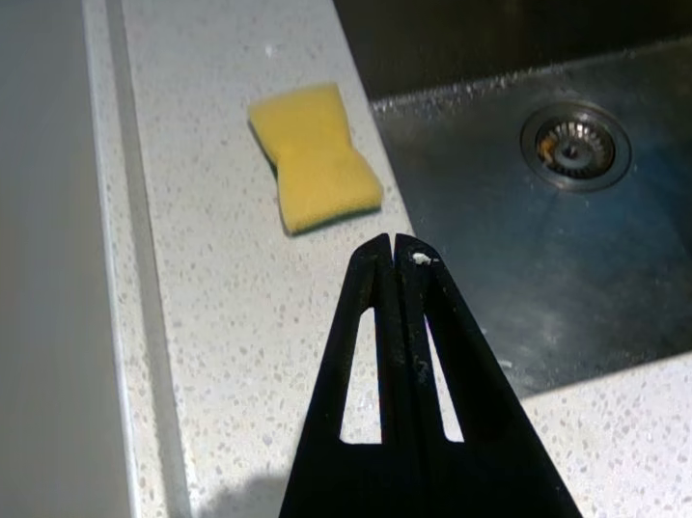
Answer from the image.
[request] Give the drain's coordinates in the camera frame, in cm, with axes x right, y down, z forward.
[reply] (25.2, -14.3, 68.2)
[request] Report x, y, z in cm for the yellow sponge, relative to the camera, with axes x right, y down, z forward.
[reply] (-1.1, -6.1, 40.1)
